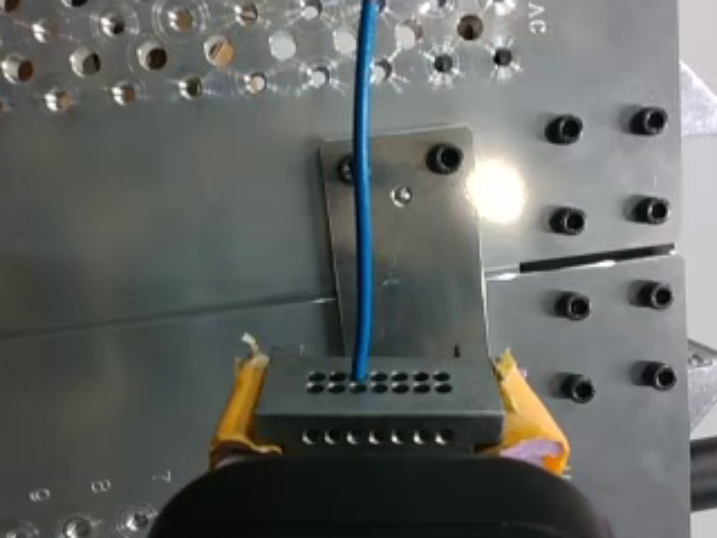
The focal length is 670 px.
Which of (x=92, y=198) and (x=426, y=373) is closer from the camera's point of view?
(x=426, y=373)

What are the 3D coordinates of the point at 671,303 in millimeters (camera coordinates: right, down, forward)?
(110, 12, 236)

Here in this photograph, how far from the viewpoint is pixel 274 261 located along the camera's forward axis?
8.79 inches

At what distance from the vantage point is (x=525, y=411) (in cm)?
11.5

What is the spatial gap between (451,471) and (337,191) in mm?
149

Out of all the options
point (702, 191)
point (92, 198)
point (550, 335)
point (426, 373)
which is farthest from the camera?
point (702, 191)

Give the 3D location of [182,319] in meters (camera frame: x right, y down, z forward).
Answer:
(-0.058, 0.017, 0.223)

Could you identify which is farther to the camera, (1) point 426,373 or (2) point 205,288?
(2) point 205,288

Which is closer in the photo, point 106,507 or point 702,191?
point 106,507

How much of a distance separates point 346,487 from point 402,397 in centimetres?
3.8

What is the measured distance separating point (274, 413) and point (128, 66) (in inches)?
5.65

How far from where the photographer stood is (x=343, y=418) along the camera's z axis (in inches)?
4.29

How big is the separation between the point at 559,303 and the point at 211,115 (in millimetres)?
133

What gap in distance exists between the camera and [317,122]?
0.717ft

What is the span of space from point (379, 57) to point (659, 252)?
12.0cm

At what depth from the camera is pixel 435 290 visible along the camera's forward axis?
22.6cm

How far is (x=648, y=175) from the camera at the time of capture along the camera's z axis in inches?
9.19

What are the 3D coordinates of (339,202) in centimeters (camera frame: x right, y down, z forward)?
(-0.6, -2.1, 22.0)

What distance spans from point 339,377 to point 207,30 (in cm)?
13.7

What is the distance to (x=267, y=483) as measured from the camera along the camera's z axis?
0.077 m

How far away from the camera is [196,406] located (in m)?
0.227

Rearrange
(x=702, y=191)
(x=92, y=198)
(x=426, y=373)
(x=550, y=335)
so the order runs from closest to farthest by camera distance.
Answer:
1. (x=426, y=373)
2. (x=92, y=198)
3. (x=550, y=335)
4. (x=702, y=191)

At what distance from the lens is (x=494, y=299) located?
0.764 ft
